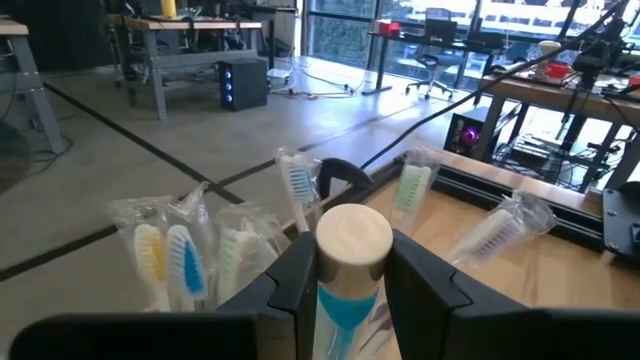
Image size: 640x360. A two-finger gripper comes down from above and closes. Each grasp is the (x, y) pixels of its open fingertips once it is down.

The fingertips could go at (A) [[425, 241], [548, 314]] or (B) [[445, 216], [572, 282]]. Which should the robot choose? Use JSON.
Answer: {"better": "B", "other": "misses"}

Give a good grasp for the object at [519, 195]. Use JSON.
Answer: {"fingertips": [[431, 233], [564, 254]]}

